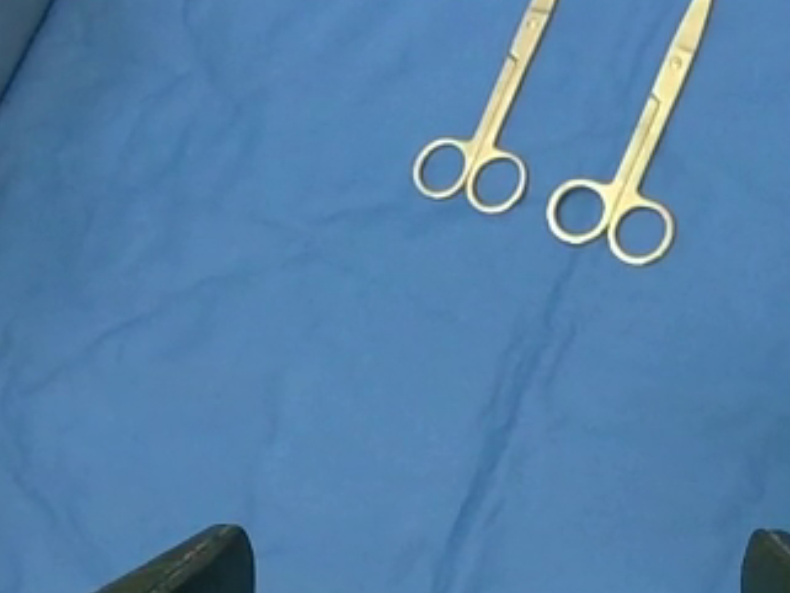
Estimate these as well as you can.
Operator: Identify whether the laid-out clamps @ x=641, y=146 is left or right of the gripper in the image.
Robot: right
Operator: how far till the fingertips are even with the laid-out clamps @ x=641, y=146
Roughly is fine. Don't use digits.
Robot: two hundred sixty-one millimetres
